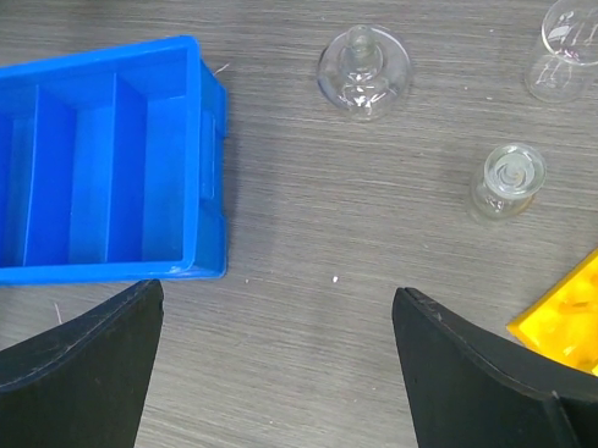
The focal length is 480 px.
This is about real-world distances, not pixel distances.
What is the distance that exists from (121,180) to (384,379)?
0.291 m

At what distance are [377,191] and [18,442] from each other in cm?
37.9

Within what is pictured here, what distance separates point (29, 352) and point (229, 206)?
366mm

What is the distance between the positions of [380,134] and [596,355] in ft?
0.798

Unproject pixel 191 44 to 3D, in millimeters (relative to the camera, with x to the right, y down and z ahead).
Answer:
(-88, -147, 394)

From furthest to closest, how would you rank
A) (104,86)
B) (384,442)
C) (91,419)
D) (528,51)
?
(104,86) → (528,51) → (384,442) → (91,419)

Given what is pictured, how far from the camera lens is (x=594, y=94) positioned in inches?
15.98

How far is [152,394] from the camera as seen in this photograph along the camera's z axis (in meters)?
0.430

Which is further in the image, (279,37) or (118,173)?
(279,37)

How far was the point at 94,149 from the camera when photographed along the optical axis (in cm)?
49.1

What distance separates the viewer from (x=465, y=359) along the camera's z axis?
0.093 metres

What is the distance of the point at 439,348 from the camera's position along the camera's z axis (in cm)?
10.8

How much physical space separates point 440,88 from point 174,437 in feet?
1.289

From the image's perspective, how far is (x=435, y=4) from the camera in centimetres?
45.0

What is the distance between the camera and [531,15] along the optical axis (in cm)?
42.9

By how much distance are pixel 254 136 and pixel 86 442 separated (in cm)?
38.9

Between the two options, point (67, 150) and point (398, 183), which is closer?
point (398, 183)

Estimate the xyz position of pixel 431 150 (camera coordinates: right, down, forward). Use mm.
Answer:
(115, -64, 423)

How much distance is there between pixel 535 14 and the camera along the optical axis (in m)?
0.428

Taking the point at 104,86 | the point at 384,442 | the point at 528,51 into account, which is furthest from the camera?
the point at 104,86

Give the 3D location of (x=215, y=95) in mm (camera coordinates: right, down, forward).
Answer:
(-76, -117, 438)

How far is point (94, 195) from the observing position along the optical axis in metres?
0.480

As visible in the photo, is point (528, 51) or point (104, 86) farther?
point (104, 86)
